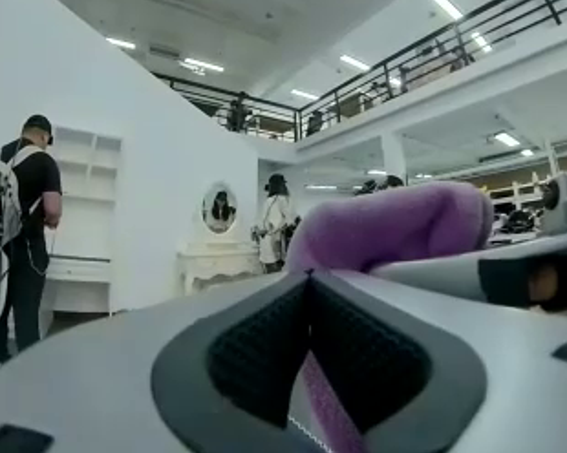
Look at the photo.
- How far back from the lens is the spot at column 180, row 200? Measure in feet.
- Roughly 9.5 feet.
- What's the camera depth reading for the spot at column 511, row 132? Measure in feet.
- 11.6 feet, roughly.
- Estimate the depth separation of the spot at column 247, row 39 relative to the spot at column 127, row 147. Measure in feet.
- By about 10.9 feet.
